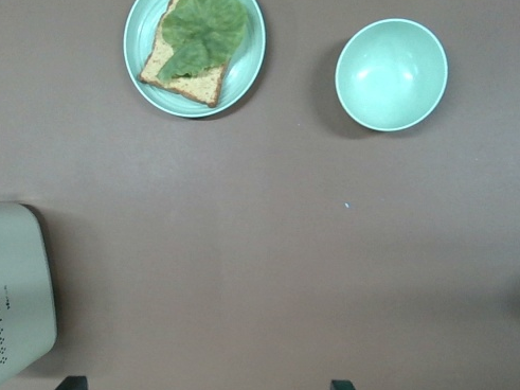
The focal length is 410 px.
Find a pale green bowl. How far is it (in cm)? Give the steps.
Position in the image: (390, 74)
Endpoints: (353, 36), (430, 113)
Size in pixels = √((430 - 353)² + (113 - 36)²) = 109 px
Real size ≈ 13.7 cm
Depth = focal length · real size / size in pixels = 410 · 13.7 / 109 = 51.5 cm
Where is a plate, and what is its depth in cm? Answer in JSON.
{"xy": [244, 80], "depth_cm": 56.7}
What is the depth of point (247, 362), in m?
0.642
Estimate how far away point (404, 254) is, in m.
0.589
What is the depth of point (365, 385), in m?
0.624
